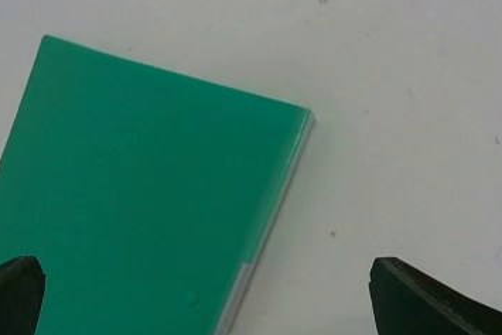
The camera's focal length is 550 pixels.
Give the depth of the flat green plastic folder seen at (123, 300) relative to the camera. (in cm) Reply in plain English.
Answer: The z-distance from the camera to the flat green plastic folder seen at (123, 300) is 31.6 centimeters.
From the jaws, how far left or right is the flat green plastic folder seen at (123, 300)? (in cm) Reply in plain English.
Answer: The sideways correction needed to align the end effector with the flat green plastic folder seen at (123, 300) is 5.2 centimeters to the left.
